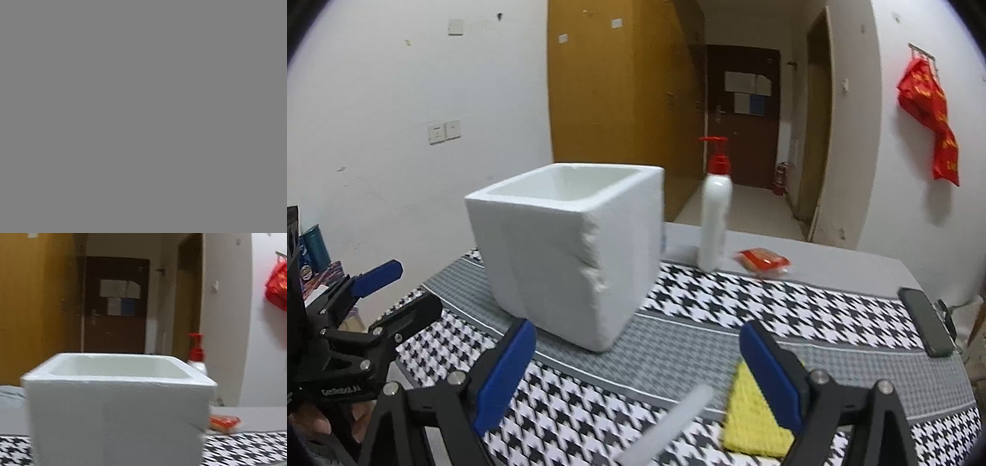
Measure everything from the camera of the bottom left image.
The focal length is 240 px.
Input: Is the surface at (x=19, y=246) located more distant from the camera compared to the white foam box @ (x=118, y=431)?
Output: Yes.
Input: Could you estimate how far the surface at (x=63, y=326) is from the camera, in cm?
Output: 210.3cm.
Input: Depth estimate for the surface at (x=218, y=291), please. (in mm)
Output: 1884mm.
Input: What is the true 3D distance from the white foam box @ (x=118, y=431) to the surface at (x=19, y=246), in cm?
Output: 148.3cm.
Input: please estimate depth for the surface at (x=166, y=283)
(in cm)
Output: 349.2cm.
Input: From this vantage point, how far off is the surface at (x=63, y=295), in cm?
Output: 196.4cm.
